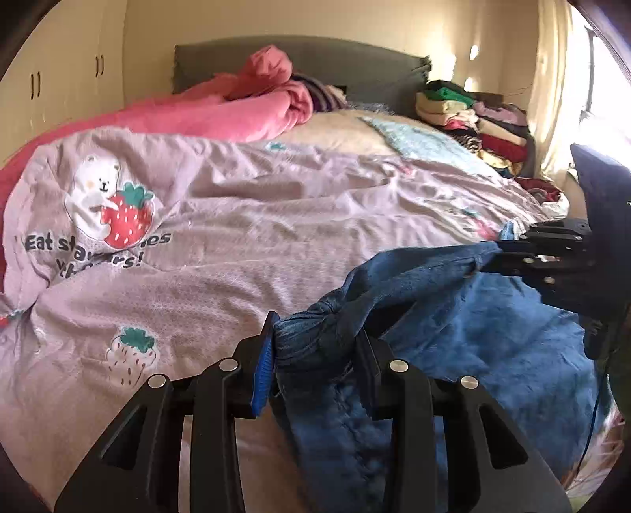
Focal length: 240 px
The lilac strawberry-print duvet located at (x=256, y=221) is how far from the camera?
11.2 inches
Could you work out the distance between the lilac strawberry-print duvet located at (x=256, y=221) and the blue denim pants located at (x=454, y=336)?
9.7 inches
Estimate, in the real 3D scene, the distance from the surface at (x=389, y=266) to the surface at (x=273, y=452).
5.4 inches
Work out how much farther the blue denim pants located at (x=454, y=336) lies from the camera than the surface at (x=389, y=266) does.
1.6 inches
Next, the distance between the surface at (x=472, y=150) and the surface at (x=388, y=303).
68.4 inches
